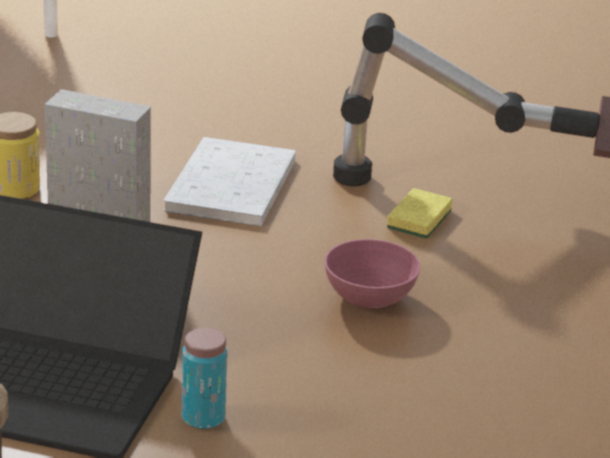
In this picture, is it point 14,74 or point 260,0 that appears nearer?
point 14,74

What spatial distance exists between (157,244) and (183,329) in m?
0.128

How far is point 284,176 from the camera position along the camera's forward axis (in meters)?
3.035

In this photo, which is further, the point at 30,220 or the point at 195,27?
the point at 195,27

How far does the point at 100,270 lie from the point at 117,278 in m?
0.028

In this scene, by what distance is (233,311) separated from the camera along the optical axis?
2.668 meters

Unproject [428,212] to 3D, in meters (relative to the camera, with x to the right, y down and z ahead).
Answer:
(0.206, -0.028, 2.921)

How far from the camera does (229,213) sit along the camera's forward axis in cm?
290.7

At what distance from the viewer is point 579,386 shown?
2.535 m

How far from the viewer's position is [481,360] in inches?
101.73

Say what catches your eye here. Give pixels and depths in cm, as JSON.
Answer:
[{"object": "laptop", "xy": [88, 322], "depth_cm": 253.6}, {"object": "jar", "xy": [204, 378], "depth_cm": 235.4}]

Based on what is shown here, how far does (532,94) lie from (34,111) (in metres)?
0.957

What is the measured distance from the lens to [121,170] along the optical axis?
2780mm

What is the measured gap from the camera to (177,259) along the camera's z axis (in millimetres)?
2522

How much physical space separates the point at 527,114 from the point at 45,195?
826 millimetres

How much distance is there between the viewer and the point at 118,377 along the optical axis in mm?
2477

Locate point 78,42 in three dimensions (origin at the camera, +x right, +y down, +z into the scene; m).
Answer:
(-0.455, -0.374, 3.520)

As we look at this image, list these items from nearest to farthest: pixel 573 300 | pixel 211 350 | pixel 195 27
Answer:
pixel 211 350
pixel 573 300
pixel 195 27
